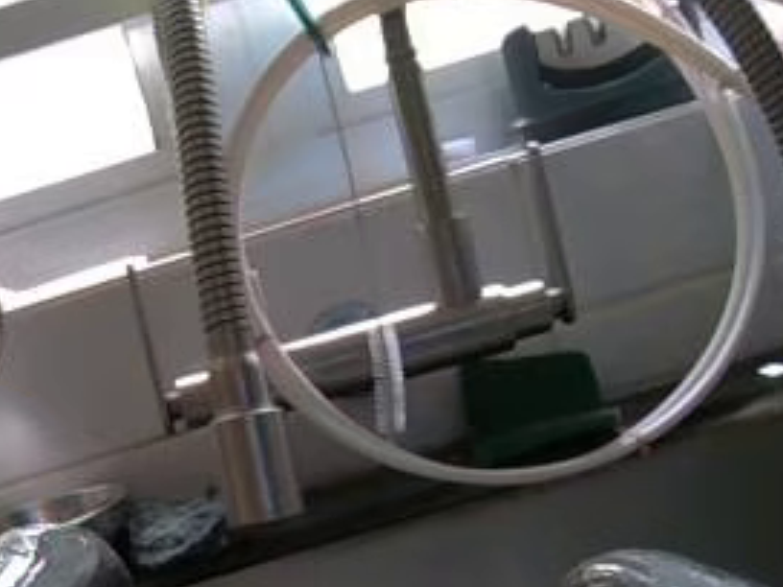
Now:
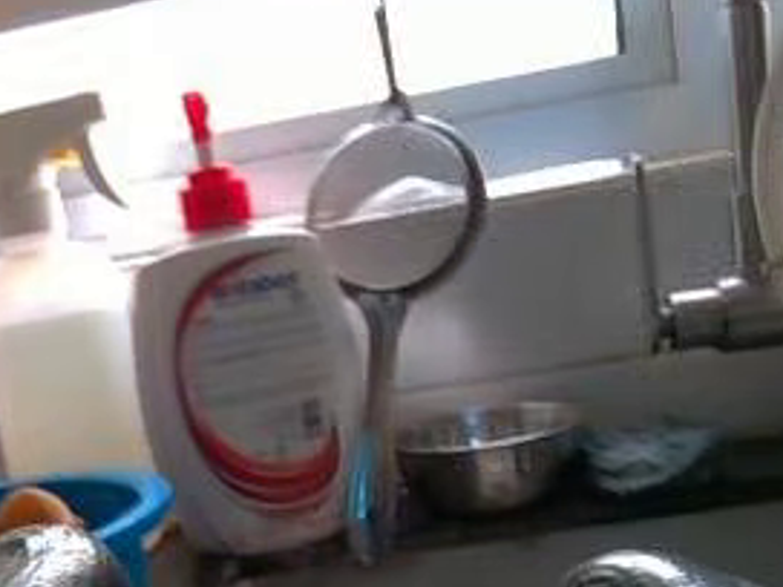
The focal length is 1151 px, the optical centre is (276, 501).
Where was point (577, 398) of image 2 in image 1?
[126, 478]
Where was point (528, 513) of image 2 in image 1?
out of view
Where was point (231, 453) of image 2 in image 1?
out of view
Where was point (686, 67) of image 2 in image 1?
hidden
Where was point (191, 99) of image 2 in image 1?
out of view
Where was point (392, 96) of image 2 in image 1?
out of view
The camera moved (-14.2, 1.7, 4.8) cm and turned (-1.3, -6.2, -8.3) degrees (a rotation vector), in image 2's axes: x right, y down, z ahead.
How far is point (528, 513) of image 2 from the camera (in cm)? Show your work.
Same point in image 1: out of view, so can't triangulate
Estimated depth ≈ 48.5 cm
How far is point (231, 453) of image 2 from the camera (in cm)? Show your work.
Same point in image 1: out of view, so can't triangulate
Estimated depth ≈ 48.1 cm
